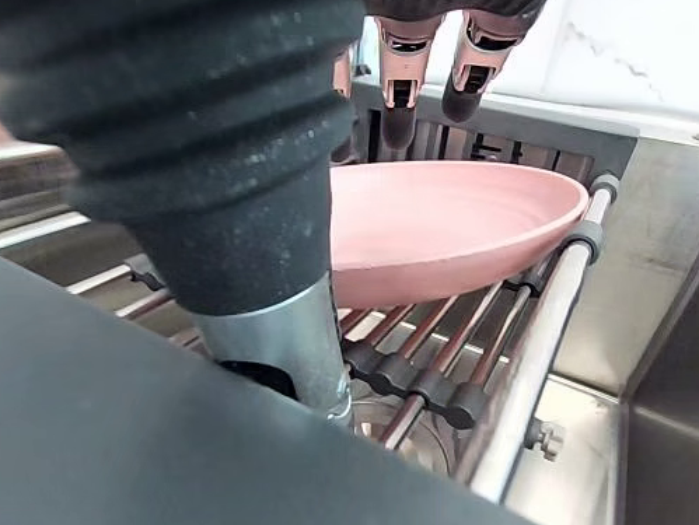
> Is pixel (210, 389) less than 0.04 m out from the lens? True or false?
false
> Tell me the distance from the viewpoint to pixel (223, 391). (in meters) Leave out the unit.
0.070
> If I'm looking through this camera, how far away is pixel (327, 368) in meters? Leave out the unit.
0.066
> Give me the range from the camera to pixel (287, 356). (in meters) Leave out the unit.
0.069
